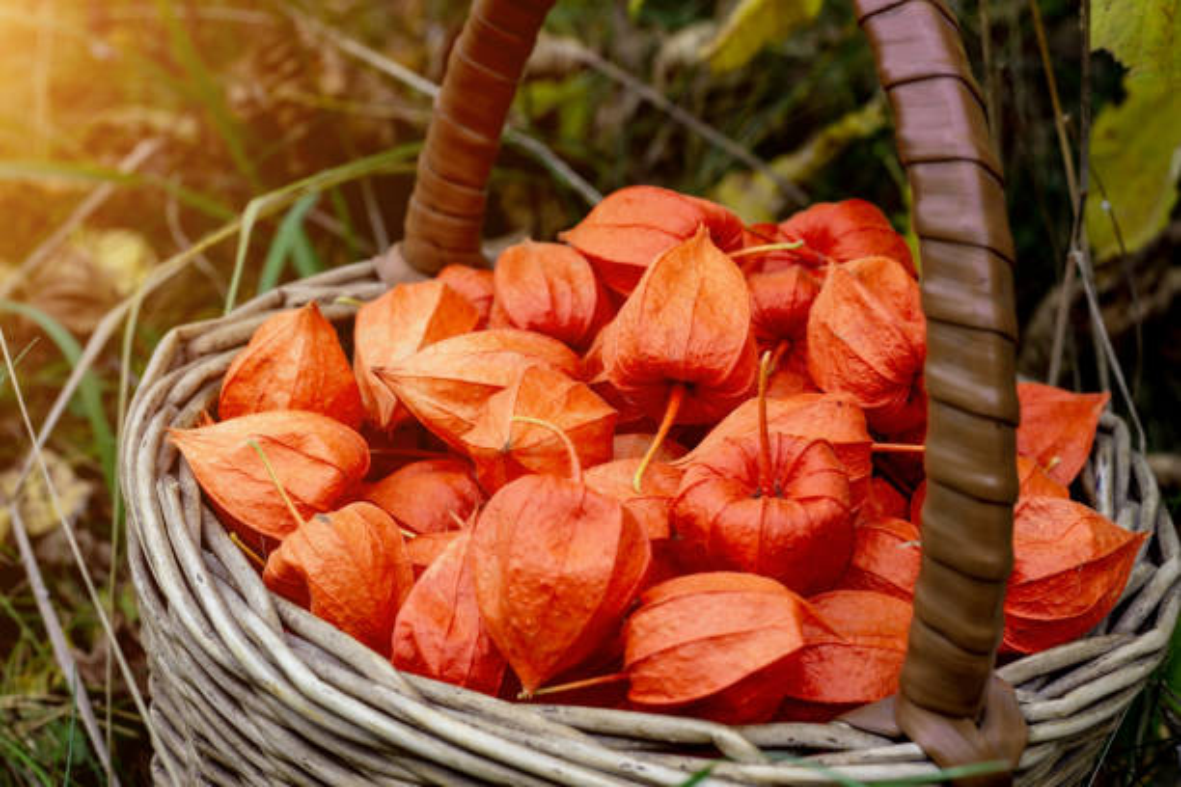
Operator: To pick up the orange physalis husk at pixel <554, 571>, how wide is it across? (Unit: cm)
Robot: 4.0 cm
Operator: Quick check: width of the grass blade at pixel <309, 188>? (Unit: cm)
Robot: 0.6 cm
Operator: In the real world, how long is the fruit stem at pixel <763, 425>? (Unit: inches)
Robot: 1.4 in
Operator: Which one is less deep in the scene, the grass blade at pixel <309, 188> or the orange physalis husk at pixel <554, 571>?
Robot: the orange physalis husk
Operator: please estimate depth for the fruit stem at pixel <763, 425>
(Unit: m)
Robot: 0.399 m
